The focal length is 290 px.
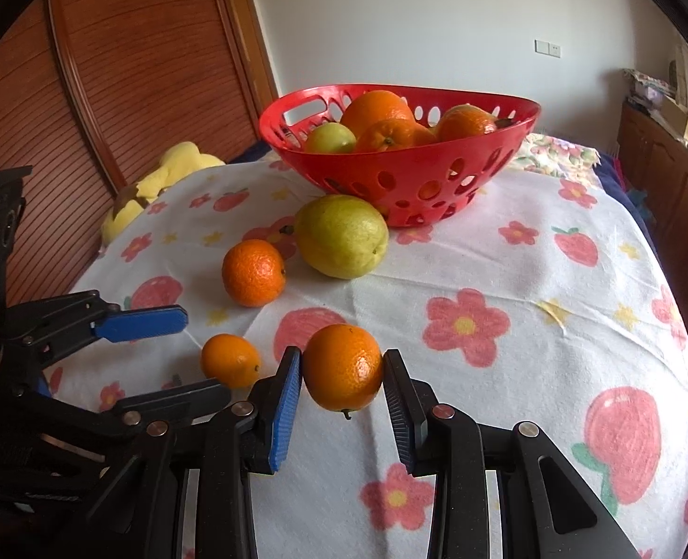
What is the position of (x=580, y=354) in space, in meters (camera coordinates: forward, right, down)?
(0.130, 0.146, 0.046)

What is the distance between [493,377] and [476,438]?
0.289 feet

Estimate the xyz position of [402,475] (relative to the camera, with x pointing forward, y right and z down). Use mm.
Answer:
(113, 28, 92)

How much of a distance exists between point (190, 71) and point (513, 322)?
116.4 cm

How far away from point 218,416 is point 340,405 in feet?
0.170

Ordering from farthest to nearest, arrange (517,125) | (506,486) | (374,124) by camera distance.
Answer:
1. (374,124)
2. (517,125)
3. (506,486)

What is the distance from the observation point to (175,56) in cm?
64.4

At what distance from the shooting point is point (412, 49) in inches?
53.80

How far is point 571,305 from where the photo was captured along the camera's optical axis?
0.155 m

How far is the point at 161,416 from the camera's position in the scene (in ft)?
0.294

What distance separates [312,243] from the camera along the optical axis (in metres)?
0.179

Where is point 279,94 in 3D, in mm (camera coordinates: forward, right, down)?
(1911, -509, -1461)

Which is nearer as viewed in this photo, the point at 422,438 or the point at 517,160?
the point at 422,438

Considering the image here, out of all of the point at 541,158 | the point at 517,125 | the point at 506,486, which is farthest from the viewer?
the point at 541,158

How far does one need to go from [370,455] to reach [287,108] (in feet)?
0.989

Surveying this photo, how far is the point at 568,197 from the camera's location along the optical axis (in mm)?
235

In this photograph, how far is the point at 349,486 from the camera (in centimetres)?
11.2

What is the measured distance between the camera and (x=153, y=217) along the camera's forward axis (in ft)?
1.163

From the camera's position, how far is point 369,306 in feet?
0.613

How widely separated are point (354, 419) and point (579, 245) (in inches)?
9.01

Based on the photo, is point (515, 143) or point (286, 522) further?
point (515, 143)

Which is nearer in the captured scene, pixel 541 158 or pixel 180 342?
pixel 180 342

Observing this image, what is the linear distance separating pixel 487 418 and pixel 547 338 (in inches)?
2.62
